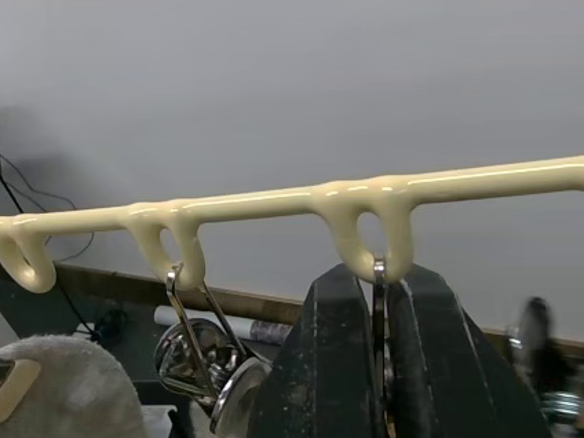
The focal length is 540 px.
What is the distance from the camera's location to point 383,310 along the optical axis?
87mm

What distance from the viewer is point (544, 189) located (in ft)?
0.25

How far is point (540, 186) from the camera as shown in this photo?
76 mm

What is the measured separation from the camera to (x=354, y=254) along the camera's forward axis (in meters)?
0.09

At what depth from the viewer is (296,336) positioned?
2.98 inches

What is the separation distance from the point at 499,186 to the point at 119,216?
70mm

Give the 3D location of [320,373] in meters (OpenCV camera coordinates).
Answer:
(0.004, 0.019, 0.067)

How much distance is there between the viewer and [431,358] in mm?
68

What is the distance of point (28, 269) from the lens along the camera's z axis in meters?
0.12

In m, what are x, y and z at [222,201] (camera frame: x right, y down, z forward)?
(-0.012, -0.003, 0.097)

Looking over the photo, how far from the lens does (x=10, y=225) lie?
0.11m

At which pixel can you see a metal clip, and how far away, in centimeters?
(379, 294), 8.8 centimeters
